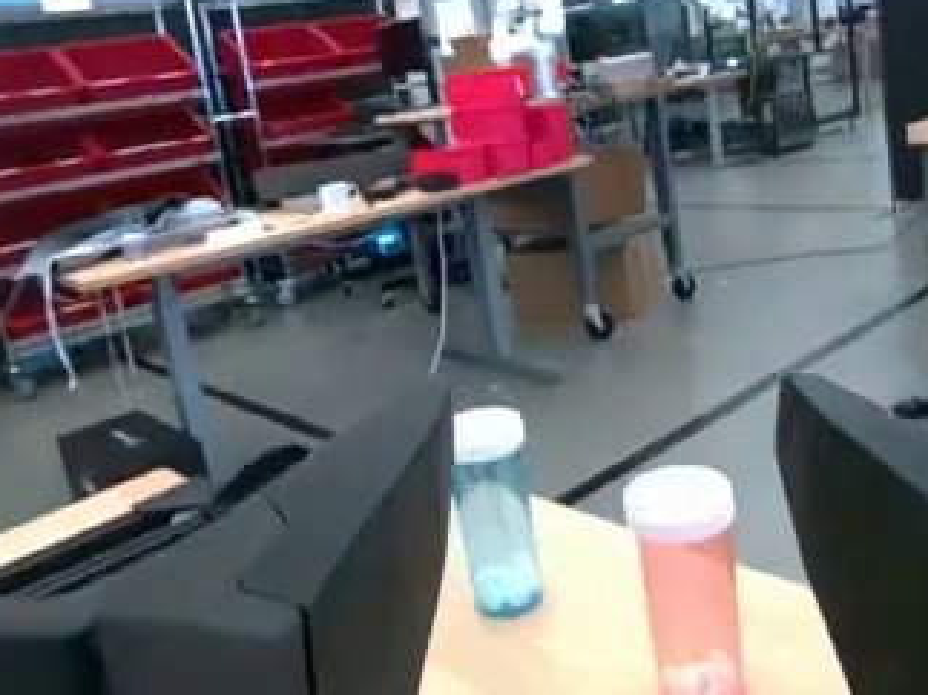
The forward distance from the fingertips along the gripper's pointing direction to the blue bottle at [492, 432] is 15.6 cm.
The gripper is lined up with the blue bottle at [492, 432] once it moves 2.1 cm left and 9.9 cm down.
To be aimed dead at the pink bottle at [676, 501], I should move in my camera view down.
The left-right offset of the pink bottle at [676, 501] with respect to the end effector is 2.7 cm right.
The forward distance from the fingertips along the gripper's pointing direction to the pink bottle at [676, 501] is 9.7 cm.
